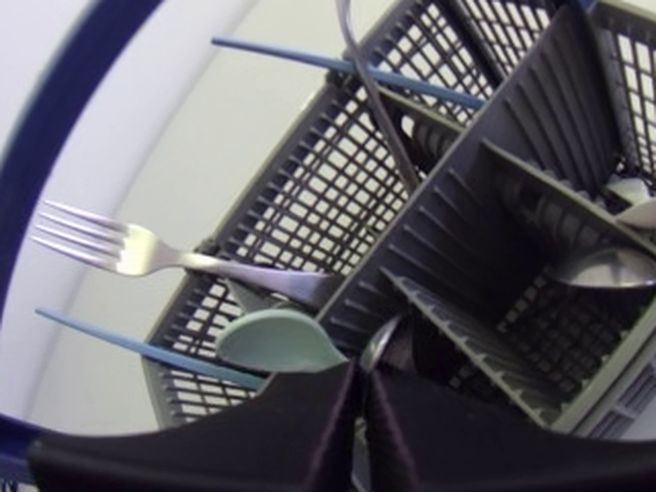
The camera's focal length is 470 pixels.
Can you tell how far the surface at (x=60, y=290) is from the camera? Measure in cm. No need to be exact. Use a full sentence.
The camera sees the surface at (x=60, y=290) at a depth of 61 cm.
Seen from the camera, which is farther off, the surface at (x=394, y=80) or the surface at (x=628, y=372)? Use a full sentence.
Between the surface at (x=394, y=80) and the surface at (x=628, y=372), the object deeper in the scene is the surface at (x=394, y=80).
How far apart, point to point, are the surface at (x=394, y=80) and the surface at (x=60, y=290)? Measure in cm. No need to be exact. Use a full sentence.
distance from the surface at (x=394, y=80) to the surface at (x=60, y=290) is roughly 63 cm
